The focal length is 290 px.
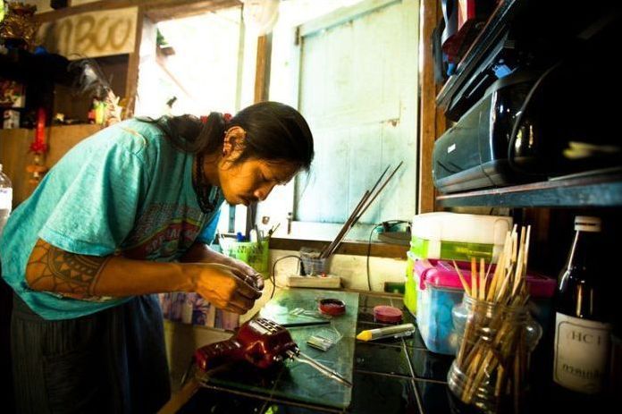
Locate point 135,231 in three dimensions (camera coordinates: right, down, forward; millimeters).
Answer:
(-542, 74, 890)

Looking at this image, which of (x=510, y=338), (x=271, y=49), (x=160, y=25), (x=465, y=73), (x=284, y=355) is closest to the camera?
(x=510, y=338)

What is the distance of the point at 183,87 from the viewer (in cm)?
288

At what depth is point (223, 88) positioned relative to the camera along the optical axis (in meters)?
2.18

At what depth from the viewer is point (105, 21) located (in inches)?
86.4

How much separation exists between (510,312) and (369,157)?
135 centimetres

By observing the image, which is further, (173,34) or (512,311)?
(173,34)

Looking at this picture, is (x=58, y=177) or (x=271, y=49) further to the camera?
(x=271, y=49)

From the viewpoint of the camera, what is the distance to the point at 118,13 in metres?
2.17

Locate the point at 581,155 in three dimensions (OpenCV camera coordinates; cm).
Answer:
(32, -6, 34)

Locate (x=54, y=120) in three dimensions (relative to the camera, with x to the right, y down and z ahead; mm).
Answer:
(-1942, -655, 2180)

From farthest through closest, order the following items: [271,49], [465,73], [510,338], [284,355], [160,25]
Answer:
[160,25], [271,49], [465,73], [284,355], [510,338]

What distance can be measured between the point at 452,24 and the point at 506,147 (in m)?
0.59

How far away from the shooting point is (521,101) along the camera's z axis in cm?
56

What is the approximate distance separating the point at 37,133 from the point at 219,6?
1.63m

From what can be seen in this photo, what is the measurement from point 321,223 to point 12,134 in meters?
2.50

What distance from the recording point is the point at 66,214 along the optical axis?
0.68m

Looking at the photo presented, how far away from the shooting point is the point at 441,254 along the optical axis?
3.24ft

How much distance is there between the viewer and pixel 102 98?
2086 millimetres

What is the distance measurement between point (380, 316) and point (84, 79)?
8.27 ft

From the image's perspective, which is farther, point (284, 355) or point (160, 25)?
point (160, 25)

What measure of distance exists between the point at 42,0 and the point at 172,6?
1.39m

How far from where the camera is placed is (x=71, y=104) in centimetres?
228
